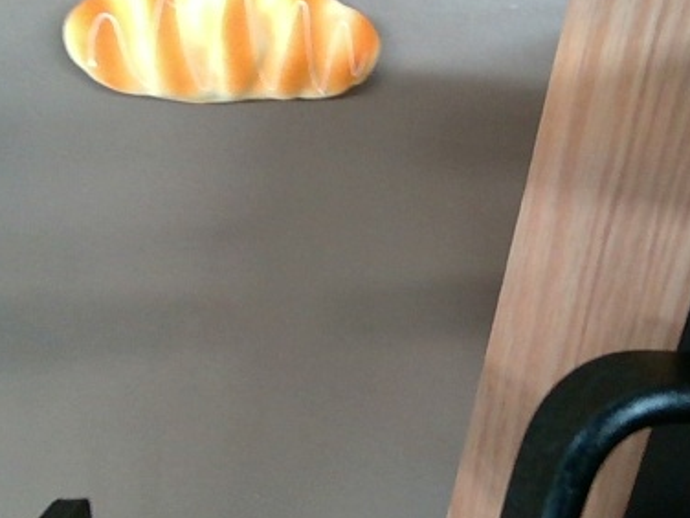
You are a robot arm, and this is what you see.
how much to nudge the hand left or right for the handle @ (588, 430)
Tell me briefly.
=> Just about 5.0 cm to the right.
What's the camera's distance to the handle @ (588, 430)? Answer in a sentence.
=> It's roughly 11.4 cm from the lens.
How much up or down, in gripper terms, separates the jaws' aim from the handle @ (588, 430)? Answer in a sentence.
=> Offset is 3.1 cm up.
